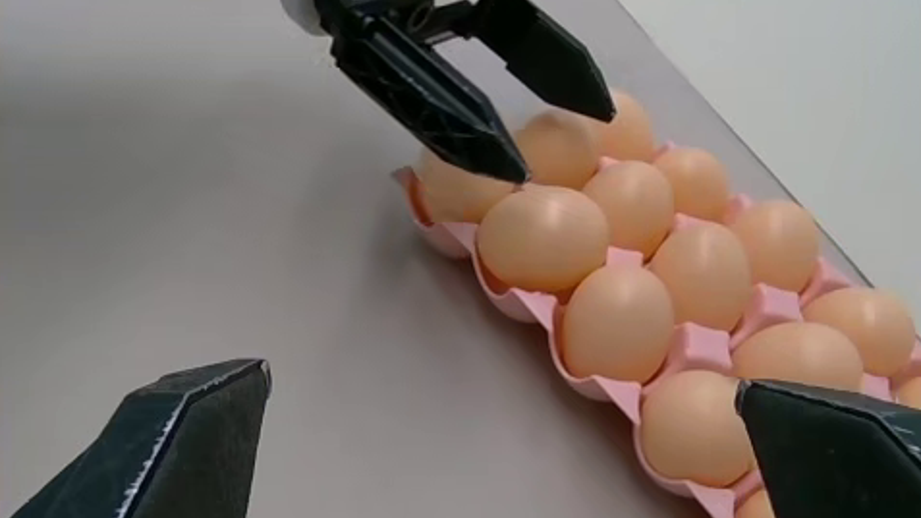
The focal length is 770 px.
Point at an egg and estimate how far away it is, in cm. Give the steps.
Position in the image: (692, 433)
Endpoints: (677, 373), (705, 483)
Size in the image = sqrt((705 - 677)^2 + (483 - 373)^2) = 114 px
Real size ≈ 3.7 cm
Depth = focal length * real size / size in the image = 770 * 3.7 / 114 = 25.0 cm
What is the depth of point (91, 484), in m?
0.065
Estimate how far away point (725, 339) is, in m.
0.279
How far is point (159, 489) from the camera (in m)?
0.066
